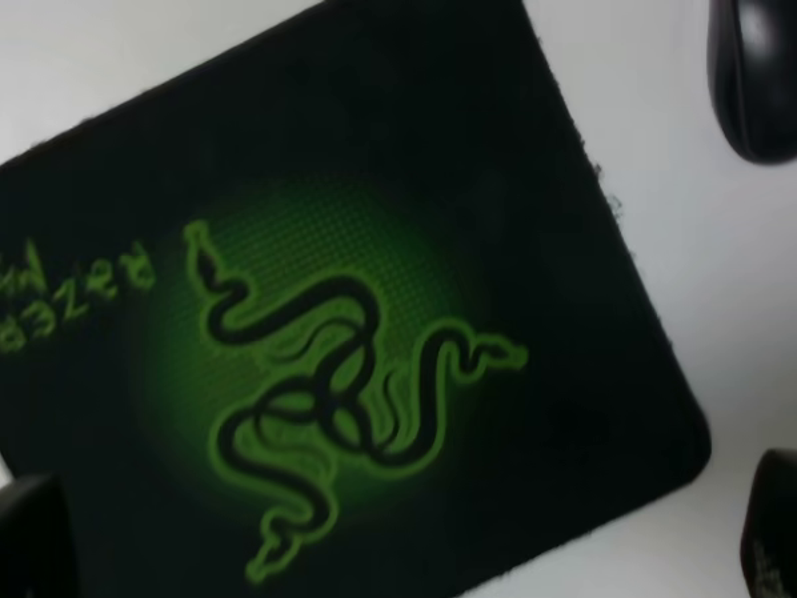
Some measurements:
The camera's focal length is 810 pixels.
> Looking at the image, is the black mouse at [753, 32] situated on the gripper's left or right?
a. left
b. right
b
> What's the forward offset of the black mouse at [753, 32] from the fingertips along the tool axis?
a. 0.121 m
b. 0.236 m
b
